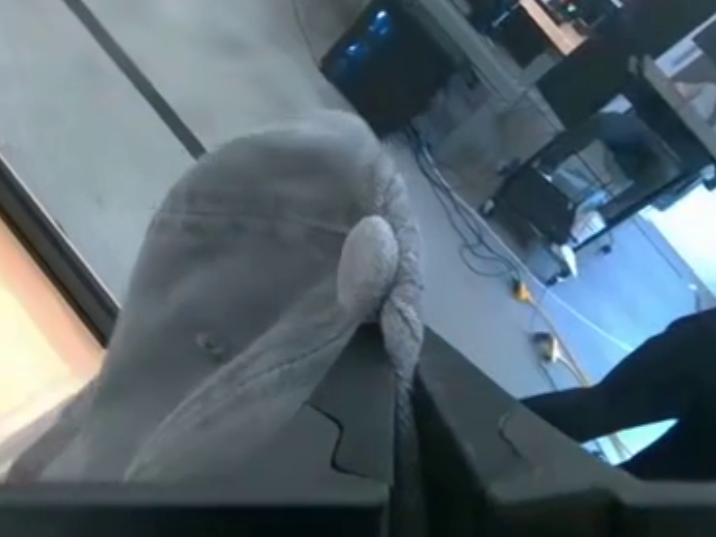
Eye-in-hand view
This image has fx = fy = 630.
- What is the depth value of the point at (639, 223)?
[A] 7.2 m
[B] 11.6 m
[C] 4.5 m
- C
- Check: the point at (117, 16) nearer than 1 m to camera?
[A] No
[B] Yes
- A
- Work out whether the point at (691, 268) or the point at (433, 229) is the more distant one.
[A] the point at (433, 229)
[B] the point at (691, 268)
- B
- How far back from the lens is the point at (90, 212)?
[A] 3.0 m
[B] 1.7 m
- B
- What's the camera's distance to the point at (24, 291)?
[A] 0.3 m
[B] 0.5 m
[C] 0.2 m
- B
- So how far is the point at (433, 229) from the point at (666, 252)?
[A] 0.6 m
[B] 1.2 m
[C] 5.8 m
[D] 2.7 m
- D
